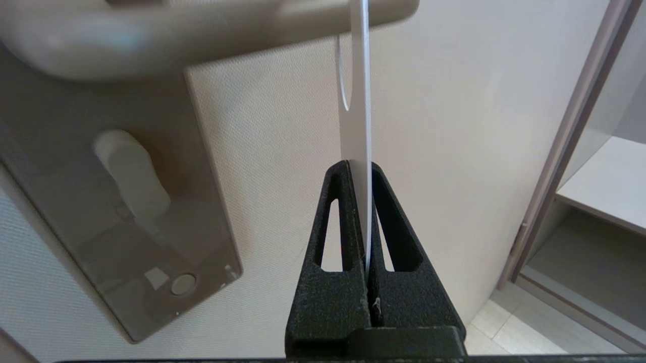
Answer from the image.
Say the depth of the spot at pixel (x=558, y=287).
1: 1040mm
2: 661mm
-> 1: 1040mm
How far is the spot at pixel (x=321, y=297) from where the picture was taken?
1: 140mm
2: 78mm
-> 2: 78mm
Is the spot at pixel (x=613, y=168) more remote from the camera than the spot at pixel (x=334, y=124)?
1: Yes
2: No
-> 1: Yes
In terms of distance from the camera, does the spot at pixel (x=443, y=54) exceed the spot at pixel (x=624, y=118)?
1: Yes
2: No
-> 2: No
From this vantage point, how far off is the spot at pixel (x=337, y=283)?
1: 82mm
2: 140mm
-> 1: 82mm
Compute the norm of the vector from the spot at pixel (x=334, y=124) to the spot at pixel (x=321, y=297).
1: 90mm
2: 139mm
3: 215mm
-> 3: 215mm
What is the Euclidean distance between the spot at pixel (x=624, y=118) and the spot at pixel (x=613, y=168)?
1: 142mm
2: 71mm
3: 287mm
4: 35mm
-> 3: 287mm
